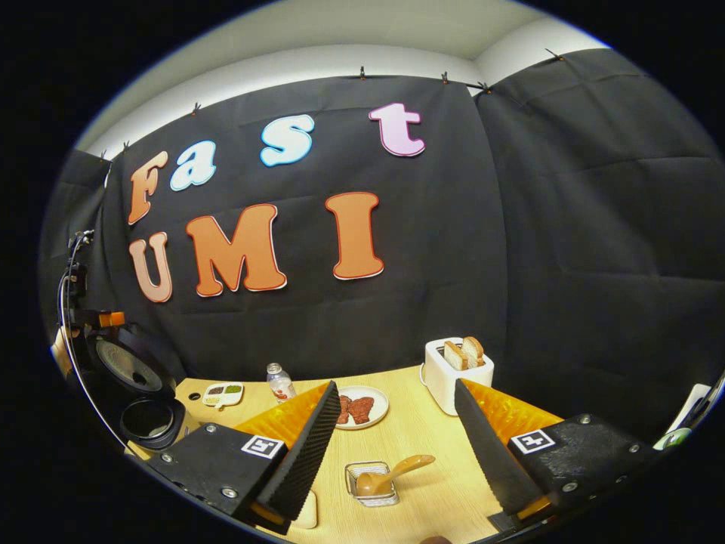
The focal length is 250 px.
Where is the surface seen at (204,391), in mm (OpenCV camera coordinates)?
(-646, 513, 690)

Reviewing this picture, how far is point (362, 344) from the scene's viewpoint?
0.826 m

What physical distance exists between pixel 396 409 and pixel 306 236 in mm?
647

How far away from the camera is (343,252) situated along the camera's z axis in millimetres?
783

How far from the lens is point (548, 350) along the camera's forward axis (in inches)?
23.62

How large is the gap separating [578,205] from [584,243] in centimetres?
13.3

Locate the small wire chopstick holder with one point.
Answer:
(371, 484)

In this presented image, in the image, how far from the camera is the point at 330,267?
0.788 metres

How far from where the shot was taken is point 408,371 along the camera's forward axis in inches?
29.18

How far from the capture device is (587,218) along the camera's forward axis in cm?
45.4

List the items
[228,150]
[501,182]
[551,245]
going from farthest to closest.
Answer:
1. [501,182]
2. [228,150]
3. [551,245]

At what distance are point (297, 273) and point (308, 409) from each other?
70.3 centimetres

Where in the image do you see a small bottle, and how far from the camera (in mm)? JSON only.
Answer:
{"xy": [279, 383], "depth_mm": 547}

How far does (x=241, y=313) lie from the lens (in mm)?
778

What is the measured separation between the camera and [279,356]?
0.807m

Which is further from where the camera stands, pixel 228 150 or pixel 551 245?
pixel 228 150

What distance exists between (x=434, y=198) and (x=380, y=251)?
0.940 feet

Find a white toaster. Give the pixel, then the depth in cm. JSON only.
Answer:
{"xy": [449, 375], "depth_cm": 44.5}

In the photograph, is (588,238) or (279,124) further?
(279,124)

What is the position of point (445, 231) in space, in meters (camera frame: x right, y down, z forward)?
(0.288, -0.162, 0.798)
